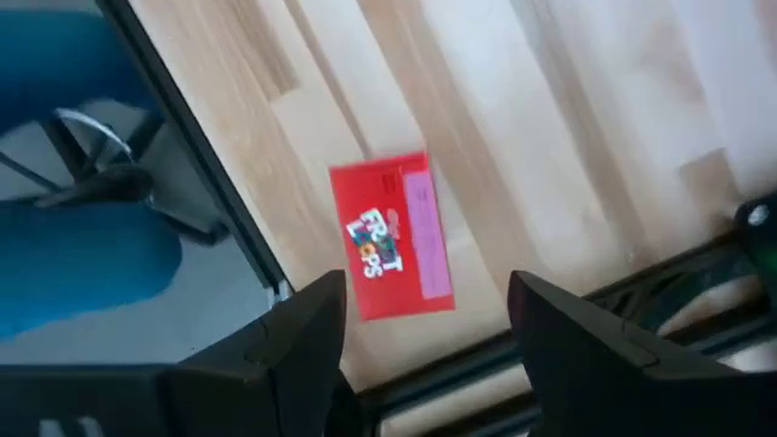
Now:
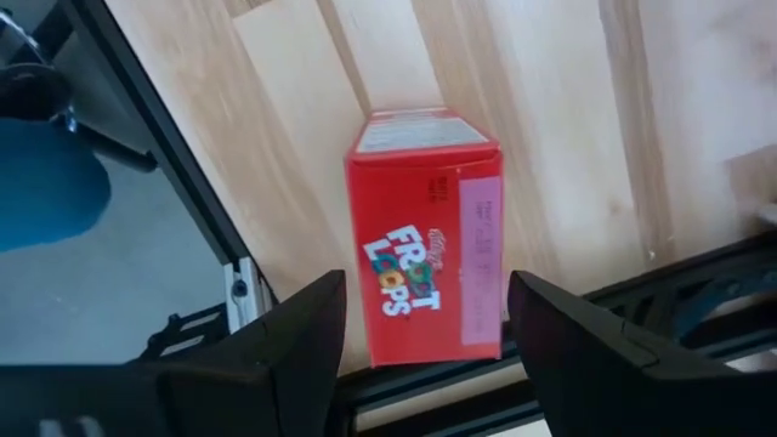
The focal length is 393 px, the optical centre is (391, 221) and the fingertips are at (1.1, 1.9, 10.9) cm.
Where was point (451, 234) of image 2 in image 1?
[402, 213]
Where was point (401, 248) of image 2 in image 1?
[370, 226]
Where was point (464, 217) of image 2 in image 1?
[409, 200]
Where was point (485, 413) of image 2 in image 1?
[500, 418]
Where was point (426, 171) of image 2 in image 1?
[379, 171]
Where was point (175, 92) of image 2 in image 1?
[232, 160]
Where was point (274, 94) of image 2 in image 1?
[300, 151]
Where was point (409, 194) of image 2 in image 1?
[370, 187]
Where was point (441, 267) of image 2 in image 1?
[399, 237]
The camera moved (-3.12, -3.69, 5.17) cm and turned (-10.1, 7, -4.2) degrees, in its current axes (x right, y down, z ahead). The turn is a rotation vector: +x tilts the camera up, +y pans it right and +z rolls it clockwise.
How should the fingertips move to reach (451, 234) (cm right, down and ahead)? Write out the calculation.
Same point in image 1: (402, 213)
Lens distortion: small
Corrected for the turn = (402, 213) rotated by (10.1, -7, 4.2) degrees = (357, 142)
Disparity in x = 357 − 451 = -94 px
Pixels from centre = 357 − 391 = -34 px
Depth = (focal length × move right − pixels from centre × move ahead) ÷ disparity = (393 × (-3.12) − (-34) × 5.17) ÷ (-94) = (-1226.16 − (-175.78)) ÷ (-94) = -1050.38 ÷ (-94) = 11.2 cm
Right of the camera = (x − centre x) × depth ÷ focal length = (451 − 391) × 11.2 ÷ 393 = 1.7 cm
Down from the camera = (y − centre y) × depth ÷ focal length = (234 − 221) × 11.2 ÷ 393 = 0.4 cm
From the fingertips = (right, down, depth) − fingertips = (1.7, 0.4, 11.2) − (1.1, 1.9, 10.9) = (0.6, -1.5, 0.3) cm
If I closed now, would that point be between the fingertips? maybe
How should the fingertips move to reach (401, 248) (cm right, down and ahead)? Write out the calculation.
Same point in image 1: (370, 226)
Lens distortion: small
Corrected for the turn = (370, 226) rotated by (10.1, -7, 4.2) degrees = (323, 152)
Disparity in y = 152 − 248 = -96 px
Pixels from centre = 152 − 221 = -69 px
Depth = (focal length × move down − pixels from centre × move ahead) ÷ disparity = (393 × (-3.69) − (-69) × 5.17) ÷ (-96) = (-1450.17 − (-356.73)) ÷ (-96) = -1093.44 ÷ (-96) = 11.4 cm
Right of the camera = (x − centre x) × depth ÷ focal length = (401 − 391) × 11.4 ÷ 393 = 0.3 cm
Down from the camera = (y − centre y) × depth ÷ focal length = (248 − 221) × 11.4 ÷ 393 = 0.8 cm
From the fingertips = (right, down, depth) − fingertips = (0.3, 0.8, 11.4) − (1.1, 1.9, 10.9) = (-0.8, -1.1, 0.5) cm
If I closed now, would that point be between the fingertips? maybe
